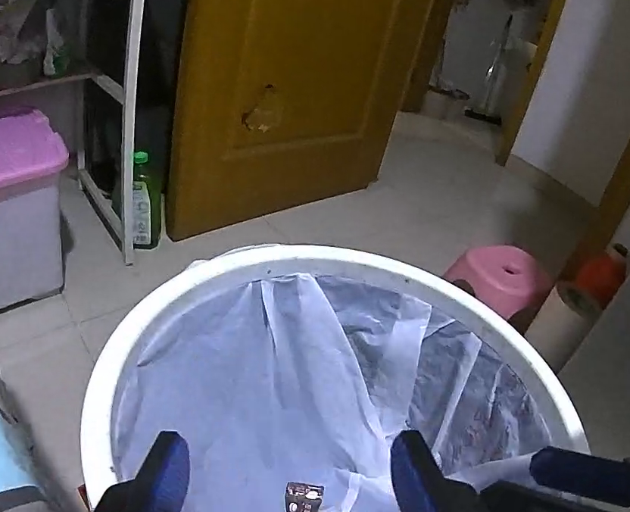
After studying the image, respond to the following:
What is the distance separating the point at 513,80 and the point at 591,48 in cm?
118.2

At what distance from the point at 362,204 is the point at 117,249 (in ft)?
2.70

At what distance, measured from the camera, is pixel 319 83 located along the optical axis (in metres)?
1.27

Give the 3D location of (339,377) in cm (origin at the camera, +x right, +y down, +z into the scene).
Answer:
(1.6, 7.8, 29.5)

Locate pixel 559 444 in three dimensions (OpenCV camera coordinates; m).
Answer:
(0.141, 0.101, 0.222)

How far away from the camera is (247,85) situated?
107.8 cm

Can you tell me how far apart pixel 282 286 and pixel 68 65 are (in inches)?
41.21

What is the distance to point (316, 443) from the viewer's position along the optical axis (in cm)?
30.2

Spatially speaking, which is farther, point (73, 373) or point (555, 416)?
point (73, 373)

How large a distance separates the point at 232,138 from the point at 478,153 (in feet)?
6.08

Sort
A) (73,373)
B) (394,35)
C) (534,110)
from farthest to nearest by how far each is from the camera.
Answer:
(534,110) → (394,35) → (73,373)

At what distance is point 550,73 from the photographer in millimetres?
2264

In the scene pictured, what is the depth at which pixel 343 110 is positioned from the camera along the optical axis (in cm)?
140.9

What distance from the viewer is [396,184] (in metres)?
1.80

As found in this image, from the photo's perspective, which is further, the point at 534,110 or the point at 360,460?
the point at 534,110

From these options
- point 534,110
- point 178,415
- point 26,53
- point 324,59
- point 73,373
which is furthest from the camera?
point 534,110

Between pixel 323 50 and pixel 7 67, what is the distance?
0.81 metres

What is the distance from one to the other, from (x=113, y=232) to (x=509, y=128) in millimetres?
2303

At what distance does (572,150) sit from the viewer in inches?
92.09

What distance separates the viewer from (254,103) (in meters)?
1.13

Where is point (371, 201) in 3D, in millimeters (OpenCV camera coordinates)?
(195, -189, 1605)

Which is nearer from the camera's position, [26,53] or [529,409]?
[529,409]

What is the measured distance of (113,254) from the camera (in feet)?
3.47
